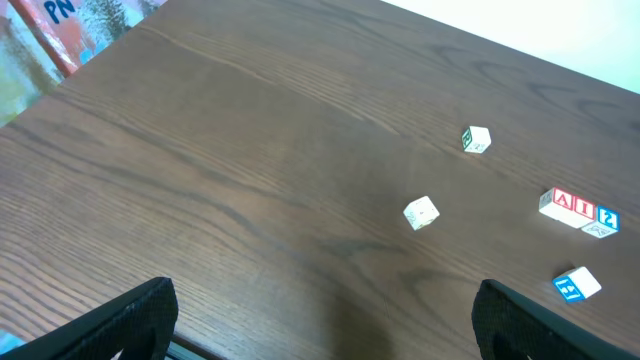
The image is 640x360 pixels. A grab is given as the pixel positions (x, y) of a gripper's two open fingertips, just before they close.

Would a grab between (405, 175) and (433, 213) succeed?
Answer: No

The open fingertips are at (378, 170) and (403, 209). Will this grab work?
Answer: No

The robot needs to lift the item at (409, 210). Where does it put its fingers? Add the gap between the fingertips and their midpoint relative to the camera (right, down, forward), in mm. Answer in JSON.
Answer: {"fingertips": [[395, 202], [440, 230]], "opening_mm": 70, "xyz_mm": [130, 49, 443]}

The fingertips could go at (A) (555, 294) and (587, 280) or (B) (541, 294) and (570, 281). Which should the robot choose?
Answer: A

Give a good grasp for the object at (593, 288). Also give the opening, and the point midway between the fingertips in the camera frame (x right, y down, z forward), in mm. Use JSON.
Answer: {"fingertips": [[545, 265], [597, 305]], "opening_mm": 72, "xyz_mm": [322, 137, 418]}

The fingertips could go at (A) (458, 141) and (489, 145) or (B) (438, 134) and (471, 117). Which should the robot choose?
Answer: A

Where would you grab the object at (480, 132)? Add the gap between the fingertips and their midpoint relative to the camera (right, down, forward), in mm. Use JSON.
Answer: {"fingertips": [[464, 129], [473, 156]], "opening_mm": 55, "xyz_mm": [235, -60, 521]}

